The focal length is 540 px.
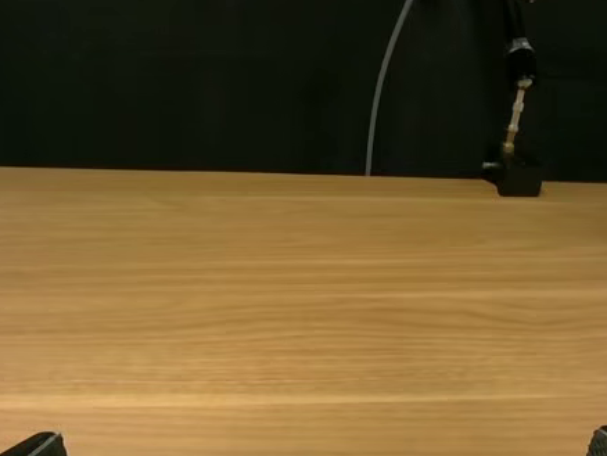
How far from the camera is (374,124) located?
664mm

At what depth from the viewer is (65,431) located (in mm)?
277

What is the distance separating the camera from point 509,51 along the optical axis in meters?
0.592

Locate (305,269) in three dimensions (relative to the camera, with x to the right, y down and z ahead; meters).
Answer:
(0.002, 0.034, 0.434)

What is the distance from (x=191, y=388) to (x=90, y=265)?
0.552 ft

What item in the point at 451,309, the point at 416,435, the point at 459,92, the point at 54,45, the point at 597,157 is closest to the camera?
the point at 416,435

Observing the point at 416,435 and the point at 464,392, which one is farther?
the point at 464,392

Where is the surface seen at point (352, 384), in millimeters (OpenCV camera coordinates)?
(29, 93, 317)

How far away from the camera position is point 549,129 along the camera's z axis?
0.690 m

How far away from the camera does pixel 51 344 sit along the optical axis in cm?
34.0

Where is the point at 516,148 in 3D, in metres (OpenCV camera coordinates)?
(0.247, -0.091, 0.628)

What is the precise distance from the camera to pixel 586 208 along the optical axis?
1.866 feet

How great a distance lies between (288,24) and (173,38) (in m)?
0.127

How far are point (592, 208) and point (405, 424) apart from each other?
398 mm

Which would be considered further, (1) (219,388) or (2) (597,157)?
(2) (597,157)

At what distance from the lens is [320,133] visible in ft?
2.181

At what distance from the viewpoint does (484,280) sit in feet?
1.406

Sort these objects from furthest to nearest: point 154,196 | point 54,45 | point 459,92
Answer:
point 459,92 → point 54,45 → point 154,196

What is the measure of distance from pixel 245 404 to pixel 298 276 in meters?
0.142

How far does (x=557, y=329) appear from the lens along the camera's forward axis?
14.71 inches

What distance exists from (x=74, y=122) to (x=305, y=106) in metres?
0.268

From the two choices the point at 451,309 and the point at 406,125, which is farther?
the point at 406,125

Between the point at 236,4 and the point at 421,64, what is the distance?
0.219 m
